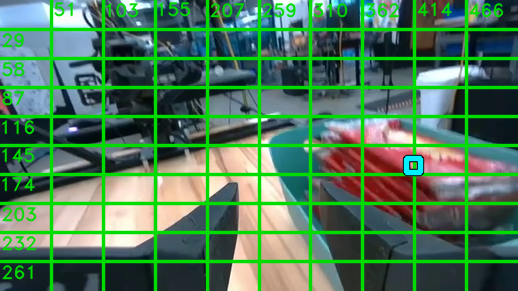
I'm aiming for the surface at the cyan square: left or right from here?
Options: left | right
right
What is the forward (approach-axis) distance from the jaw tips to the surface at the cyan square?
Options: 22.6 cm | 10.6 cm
10.6 cm
